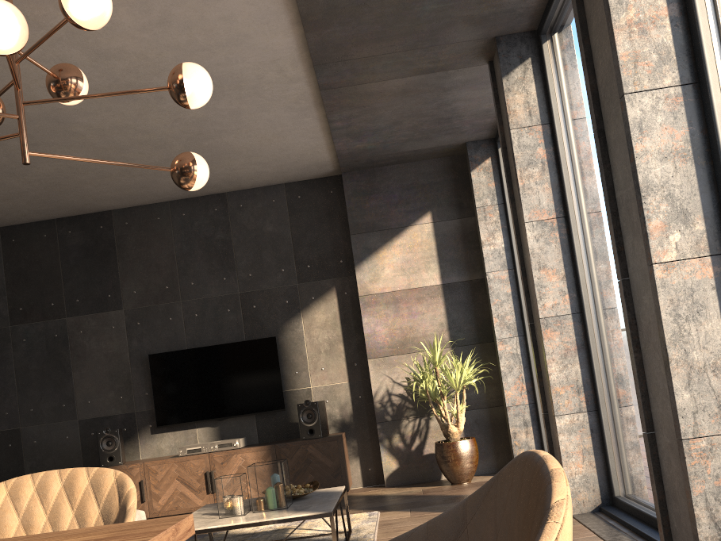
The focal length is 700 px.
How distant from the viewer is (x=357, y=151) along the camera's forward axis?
6.31 m

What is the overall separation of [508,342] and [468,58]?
2496 mm

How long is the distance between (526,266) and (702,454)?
96.0 inches

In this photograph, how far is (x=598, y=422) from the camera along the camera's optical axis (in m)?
4.17

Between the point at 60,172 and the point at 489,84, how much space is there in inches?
139

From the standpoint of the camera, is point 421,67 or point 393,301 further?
point 393,301

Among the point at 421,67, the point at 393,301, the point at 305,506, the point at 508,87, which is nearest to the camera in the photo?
the point at 305,506

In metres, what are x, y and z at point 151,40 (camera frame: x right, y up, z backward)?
(-1.19, 1.30, -4.16)

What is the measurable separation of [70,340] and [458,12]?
4882mm

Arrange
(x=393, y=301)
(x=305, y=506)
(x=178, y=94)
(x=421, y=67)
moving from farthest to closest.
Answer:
(x=393, y=301) → (x=421, y=67) → (x=305, y=506) → (x=178, y=94)

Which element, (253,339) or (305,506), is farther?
(253,339)

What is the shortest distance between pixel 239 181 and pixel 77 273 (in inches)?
74.9

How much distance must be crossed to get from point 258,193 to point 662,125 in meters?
5.02

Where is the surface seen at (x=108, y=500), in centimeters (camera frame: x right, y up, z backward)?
(-50, -45, -134)

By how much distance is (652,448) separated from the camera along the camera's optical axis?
2.62 m

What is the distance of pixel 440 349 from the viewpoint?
21.4ft

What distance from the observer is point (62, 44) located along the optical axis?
407 cm

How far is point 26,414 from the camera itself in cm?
682

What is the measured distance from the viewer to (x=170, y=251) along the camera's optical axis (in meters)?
7.01

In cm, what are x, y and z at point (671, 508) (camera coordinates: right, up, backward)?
(116, -89, -254)

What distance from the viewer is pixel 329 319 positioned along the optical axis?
268 inches

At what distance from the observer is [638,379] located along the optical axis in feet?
8.76
